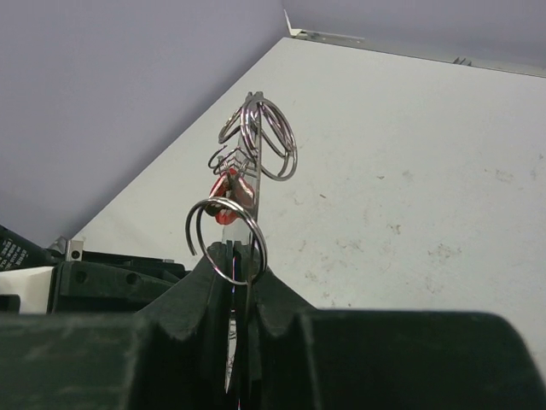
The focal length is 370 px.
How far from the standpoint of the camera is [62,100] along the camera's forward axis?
0.624 m

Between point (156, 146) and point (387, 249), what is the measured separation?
21.36 inches

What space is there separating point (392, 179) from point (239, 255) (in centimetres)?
49.9

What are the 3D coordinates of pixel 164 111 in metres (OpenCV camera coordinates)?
(-0.237, -0.203, 0.786)

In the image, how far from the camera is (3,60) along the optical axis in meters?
0.536

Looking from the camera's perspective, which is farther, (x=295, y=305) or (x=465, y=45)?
(x=465, y=45)

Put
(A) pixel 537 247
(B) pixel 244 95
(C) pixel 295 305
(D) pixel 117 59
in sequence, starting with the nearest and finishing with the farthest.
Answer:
(C) pixel 295 305 < (A) pixel 537 247 < (D) pixel 117 59 < (B) pixel 244 95

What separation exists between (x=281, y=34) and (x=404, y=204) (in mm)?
609

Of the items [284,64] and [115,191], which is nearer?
[115,191]

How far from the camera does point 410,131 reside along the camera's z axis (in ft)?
2.048

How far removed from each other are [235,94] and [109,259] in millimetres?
654

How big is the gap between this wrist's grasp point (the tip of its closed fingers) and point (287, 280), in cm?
39.1

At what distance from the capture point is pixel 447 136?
597 millimetres

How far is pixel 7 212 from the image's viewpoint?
62.9cm

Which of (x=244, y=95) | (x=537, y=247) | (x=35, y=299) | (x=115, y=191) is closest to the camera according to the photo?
(x=35, y=299)

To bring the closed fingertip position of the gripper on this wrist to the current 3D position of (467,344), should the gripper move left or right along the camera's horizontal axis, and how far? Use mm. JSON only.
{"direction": "right", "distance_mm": 33}

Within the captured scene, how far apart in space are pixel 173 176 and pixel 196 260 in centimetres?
22.3

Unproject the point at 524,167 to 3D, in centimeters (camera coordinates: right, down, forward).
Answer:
(33.8, -5.0, 52.6)

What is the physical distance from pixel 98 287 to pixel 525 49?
73.2cm

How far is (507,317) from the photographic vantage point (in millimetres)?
424

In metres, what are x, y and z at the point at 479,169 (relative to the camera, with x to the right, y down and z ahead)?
(0.289, -0.050, 0.545)

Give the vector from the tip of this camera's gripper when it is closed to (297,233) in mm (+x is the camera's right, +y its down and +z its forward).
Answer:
(52, 25, 421)

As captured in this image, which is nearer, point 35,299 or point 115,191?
point 35,299

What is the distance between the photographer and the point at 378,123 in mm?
657

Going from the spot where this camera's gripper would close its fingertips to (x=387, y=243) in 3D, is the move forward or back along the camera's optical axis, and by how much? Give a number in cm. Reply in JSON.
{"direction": "forward", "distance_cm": 36.9}

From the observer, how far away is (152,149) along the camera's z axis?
80.3cm

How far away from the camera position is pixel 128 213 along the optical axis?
71.8 cm
